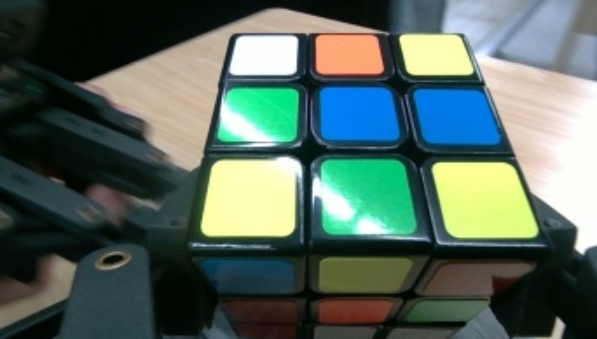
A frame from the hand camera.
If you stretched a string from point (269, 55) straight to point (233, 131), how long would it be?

24 mm

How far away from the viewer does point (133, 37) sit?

1032 mm

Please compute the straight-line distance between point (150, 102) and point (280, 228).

420 mm

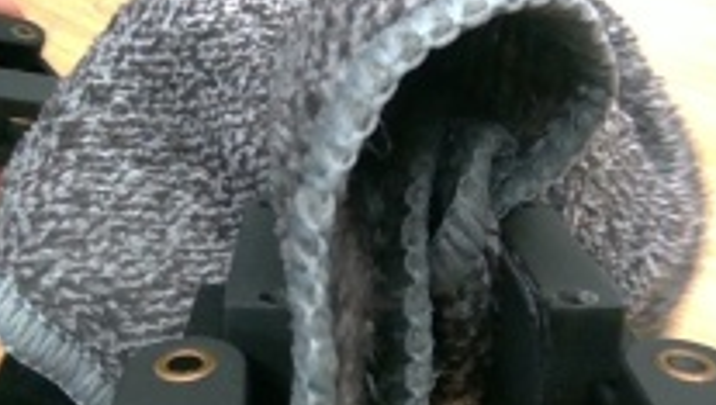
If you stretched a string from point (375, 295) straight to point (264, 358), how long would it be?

14 mm

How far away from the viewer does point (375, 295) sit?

82 mm

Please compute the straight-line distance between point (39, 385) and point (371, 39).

62 mm

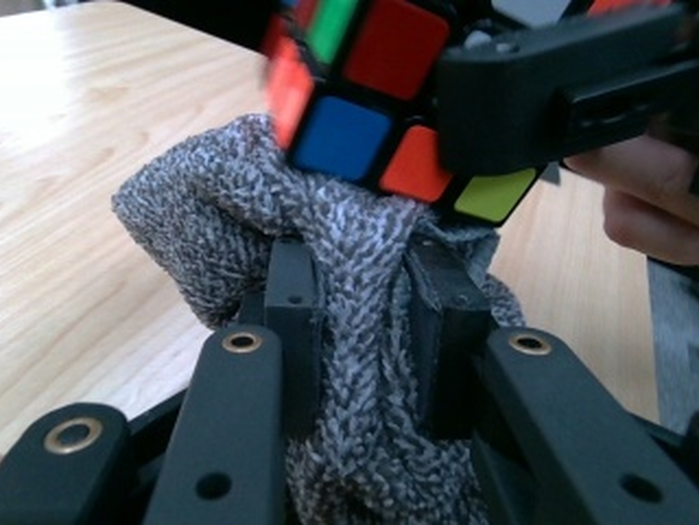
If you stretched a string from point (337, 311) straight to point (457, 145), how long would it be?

38 mm

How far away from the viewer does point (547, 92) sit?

83 mm

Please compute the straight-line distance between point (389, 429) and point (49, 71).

422 mm

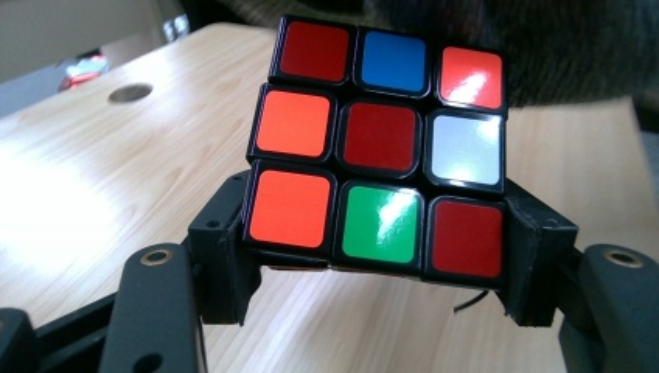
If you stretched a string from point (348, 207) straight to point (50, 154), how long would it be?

355 mm

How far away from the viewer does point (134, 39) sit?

1648 mm

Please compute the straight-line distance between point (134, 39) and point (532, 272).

2010 mm

